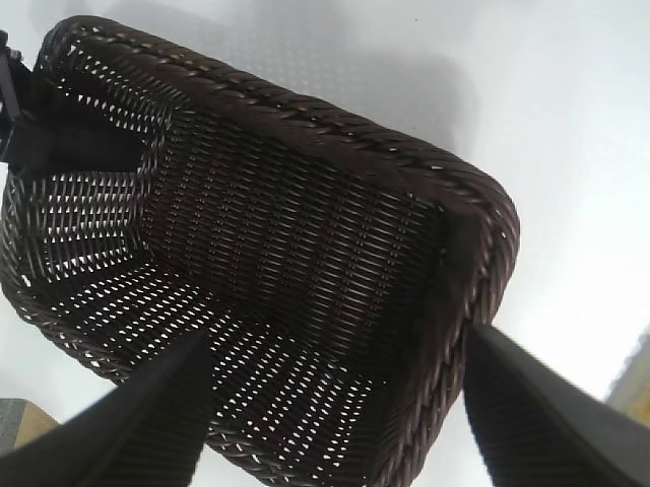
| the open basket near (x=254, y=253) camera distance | 34.2 centimeters. |
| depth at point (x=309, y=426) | 27.6 centimeters. |
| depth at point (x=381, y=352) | 31.9 centimeters. |
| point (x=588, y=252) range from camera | 31.8 centimeters. |
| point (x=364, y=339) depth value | 32.2 centimeters. |
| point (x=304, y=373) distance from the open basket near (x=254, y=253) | 8.5 centimeters. |
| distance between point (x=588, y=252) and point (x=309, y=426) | 19.5 centimeters. |
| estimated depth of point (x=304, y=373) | 31.1 centimeters. |
